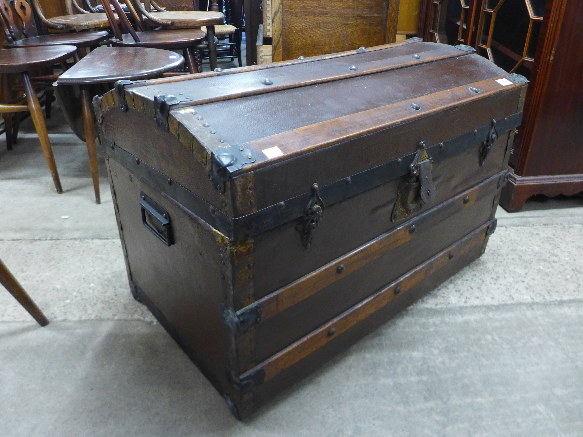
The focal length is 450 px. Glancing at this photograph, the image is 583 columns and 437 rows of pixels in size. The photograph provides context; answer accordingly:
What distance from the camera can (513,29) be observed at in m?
2.12

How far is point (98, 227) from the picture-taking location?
2.20 meters

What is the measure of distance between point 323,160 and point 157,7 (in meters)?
3.99

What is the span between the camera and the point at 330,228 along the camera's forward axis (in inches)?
46.5

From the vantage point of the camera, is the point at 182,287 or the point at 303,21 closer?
the point at 182,287

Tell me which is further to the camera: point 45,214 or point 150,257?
point 45,214

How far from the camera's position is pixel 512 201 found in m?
2.29

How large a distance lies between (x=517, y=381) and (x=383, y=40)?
83.7 inches

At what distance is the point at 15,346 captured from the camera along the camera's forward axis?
1.51m

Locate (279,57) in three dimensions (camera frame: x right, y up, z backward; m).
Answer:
(-0.07, 0.93, -2.57)

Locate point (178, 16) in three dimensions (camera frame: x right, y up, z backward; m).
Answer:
(-0.78, 1.40, -3.12)

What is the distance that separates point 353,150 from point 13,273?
1.54 meters

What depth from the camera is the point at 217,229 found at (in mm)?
1010

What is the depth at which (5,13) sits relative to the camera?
2.79m

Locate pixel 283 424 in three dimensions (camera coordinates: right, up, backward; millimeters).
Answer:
(-21, -572, -1241)

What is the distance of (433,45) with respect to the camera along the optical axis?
71.9 inches

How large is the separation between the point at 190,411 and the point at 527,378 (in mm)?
1033

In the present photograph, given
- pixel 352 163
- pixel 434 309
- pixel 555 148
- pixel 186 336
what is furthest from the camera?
pixel 555 148

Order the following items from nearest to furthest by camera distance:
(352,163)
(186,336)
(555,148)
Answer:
(352,163) < (186,336) < (555,148)

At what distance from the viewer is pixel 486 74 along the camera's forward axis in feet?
5.19

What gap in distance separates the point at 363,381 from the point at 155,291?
2.40 feet

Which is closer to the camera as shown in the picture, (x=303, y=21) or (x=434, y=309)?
(x=434, y=309)

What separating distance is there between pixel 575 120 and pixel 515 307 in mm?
1082
